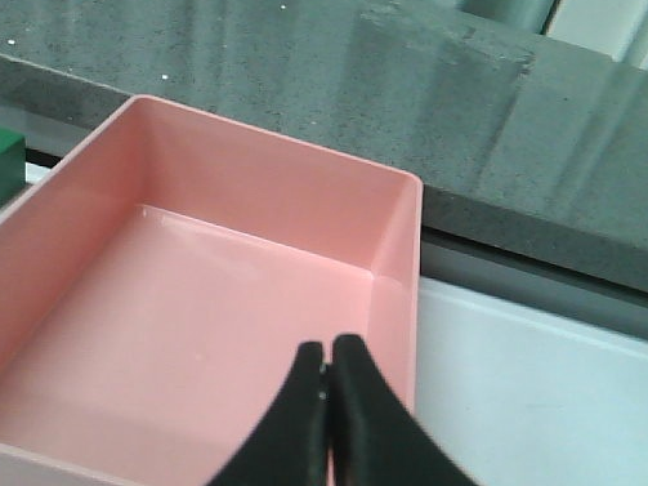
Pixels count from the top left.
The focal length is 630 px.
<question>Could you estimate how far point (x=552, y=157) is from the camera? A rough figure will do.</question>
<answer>The camera is 0.64 metres from point (x=552, y=157).</answer>
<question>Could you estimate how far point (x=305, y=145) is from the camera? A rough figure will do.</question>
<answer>The camera is 0.50 metres from point (x=305, y=145).</answer>
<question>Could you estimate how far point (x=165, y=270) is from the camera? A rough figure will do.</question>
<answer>The camera is 0.49 metres from point (x=165, y=270).</answer>
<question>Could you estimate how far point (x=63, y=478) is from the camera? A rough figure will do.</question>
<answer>The camera is 0.25 metres from point (x=63, y=478).</answer>
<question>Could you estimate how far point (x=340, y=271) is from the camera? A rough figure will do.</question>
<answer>The camera is 0.55 metres from point (x=340, y=271).</answer>
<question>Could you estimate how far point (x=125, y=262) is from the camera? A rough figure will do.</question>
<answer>The camera is 0.49 metres from point (x=125, y=262).</answer>
